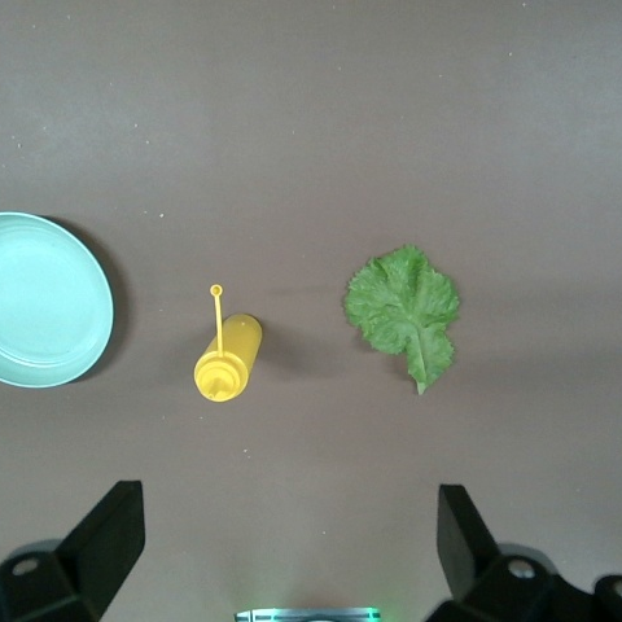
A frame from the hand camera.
I need the crinkled green lettuce leaf at (x=403, y=310) at the yellow squeeze bottle at (x=228, y=359). Do I move it left or right in the picture? Left
Along the gripper's pointing axis, does a displacement of 18 cm bring the fingertips beyond the plane level with the crinkled green lettuce leaf at (x=403, y=310)? Yes or no? No
